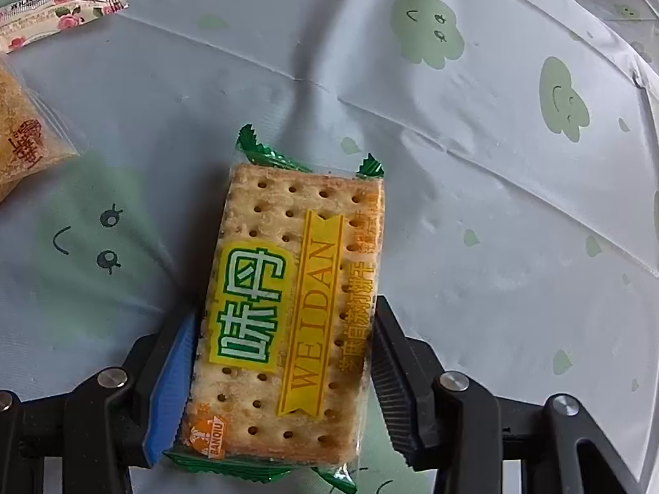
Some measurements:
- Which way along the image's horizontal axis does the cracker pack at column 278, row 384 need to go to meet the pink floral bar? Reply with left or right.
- Left.
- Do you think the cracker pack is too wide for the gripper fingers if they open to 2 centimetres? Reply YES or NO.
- YES.
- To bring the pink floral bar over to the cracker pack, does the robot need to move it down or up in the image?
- Down.
